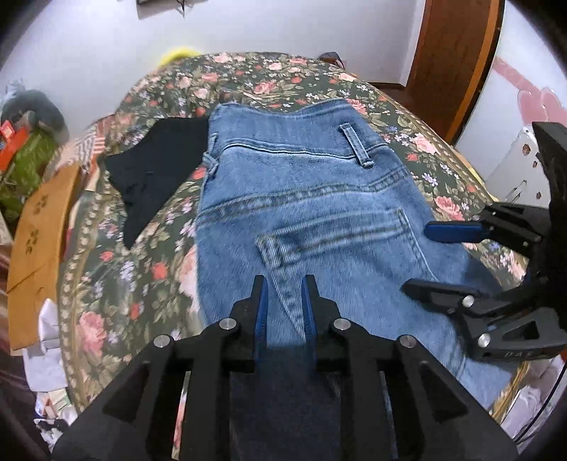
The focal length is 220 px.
Locate the floral bed with one point.
Answer: 117,283
